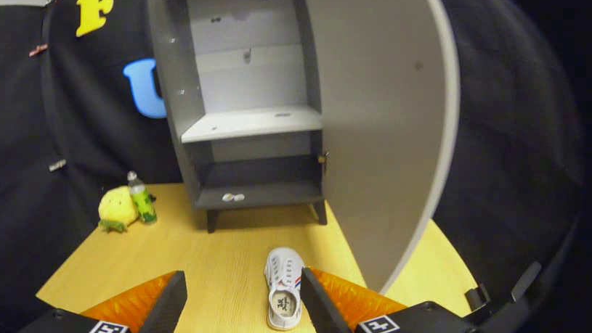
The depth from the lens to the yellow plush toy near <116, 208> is 60 cm.
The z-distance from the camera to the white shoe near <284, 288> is 40 cm.
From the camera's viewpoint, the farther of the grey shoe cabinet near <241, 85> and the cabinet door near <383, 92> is the grey shoe cabinet.
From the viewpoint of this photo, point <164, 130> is 82 cm away.
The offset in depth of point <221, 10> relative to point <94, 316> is 54 cm.
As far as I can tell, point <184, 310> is 38 cm from the camera.
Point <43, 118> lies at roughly 57 cm from the camera.
